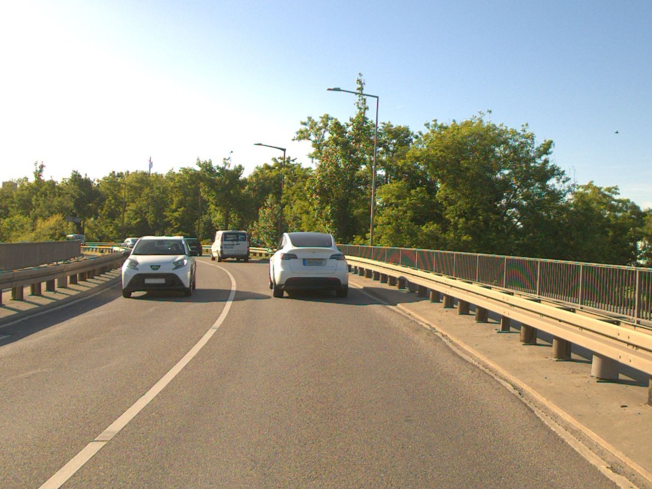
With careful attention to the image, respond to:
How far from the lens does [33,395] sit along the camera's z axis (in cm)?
749

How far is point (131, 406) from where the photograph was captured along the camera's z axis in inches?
272

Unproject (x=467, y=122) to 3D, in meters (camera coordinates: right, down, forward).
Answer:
(7.90, -6.51, 41.08)

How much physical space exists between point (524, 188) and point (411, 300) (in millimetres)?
24038

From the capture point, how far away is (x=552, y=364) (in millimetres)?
8548

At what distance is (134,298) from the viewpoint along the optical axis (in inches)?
750

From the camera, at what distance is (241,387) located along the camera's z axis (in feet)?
25.5

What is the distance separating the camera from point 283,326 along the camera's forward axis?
1312cm

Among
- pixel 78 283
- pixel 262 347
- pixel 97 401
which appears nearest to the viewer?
pixel 97 401

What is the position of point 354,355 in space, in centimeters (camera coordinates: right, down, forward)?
(37, 139, 978)

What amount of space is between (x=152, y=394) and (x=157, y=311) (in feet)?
28.5

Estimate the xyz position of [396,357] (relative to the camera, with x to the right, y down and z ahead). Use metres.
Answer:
(0.93, 1.41, 9.67)

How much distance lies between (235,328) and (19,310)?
505 centimetres

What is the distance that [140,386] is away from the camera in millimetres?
7761

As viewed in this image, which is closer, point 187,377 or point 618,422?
point 618,422

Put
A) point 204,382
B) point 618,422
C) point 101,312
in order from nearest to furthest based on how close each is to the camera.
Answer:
point 618,422, point 204,382, point 101,312

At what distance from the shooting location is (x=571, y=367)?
8273 mm

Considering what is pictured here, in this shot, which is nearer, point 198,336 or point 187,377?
point 187,377

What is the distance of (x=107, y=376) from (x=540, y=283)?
11958 mm

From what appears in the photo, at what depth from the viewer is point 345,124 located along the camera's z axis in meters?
45.6

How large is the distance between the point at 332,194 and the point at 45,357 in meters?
39.3

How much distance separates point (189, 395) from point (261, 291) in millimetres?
14034

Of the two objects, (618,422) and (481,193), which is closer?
(618,422)
